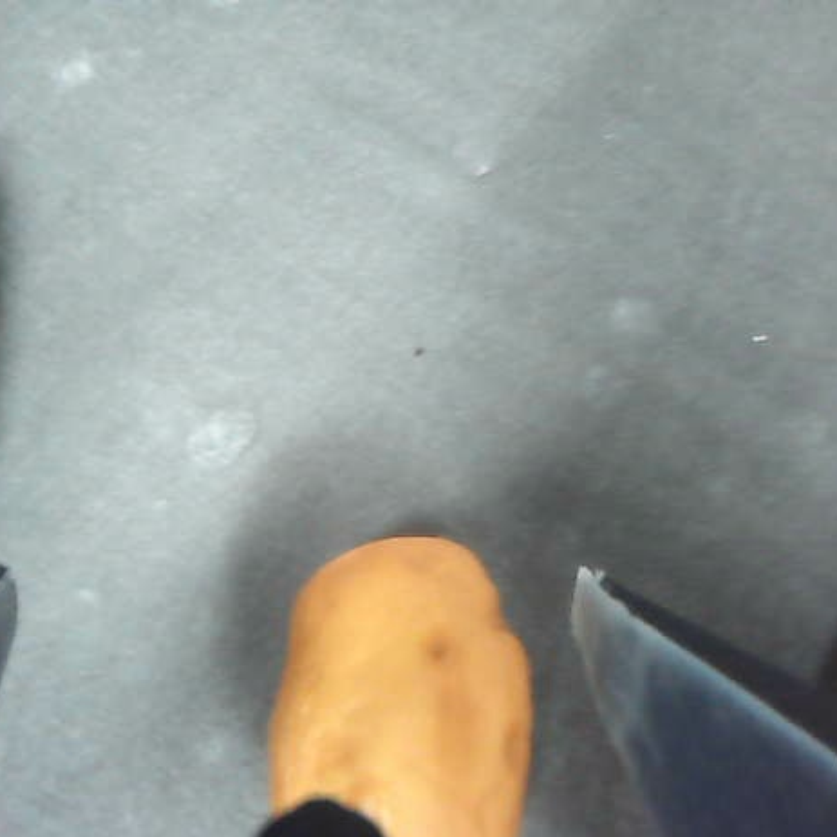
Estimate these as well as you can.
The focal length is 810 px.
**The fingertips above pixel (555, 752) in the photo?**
yes

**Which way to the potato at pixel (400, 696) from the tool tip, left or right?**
right

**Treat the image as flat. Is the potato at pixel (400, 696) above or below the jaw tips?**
below

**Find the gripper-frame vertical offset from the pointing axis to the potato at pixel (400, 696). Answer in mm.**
down 51

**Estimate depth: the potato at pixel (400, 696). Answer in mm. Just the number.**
186

